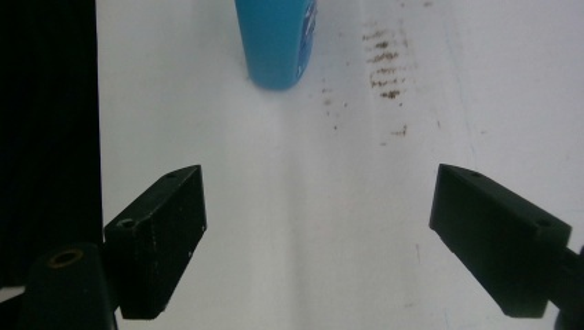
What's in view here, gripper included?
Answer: gripper jaws, blue container, marked white surface
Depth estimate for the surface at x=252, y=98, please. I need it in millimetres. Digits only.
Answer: 245
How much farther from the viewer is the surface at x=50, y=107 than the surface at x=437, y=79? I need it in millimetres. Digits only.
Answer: 56
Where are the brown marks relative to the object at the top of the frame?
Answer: to the right of it
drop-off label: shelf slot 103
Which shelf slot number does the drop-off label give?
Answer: The label gives shelf slot 103.
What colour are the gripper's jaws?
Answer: The gripper's jaws are black.
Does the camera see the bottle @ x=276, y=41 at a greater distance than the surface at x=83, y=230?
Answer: no
